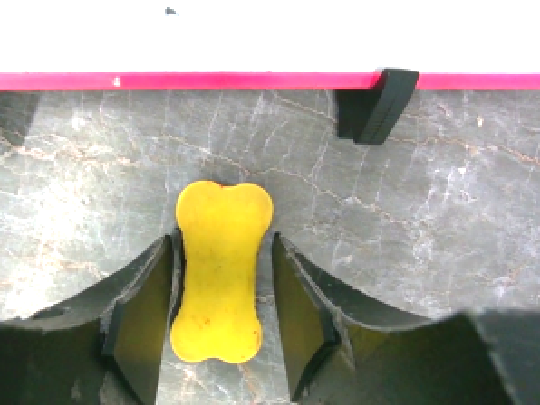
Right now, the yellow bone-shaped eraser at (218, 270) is 0.5 inches from the gripper tips.
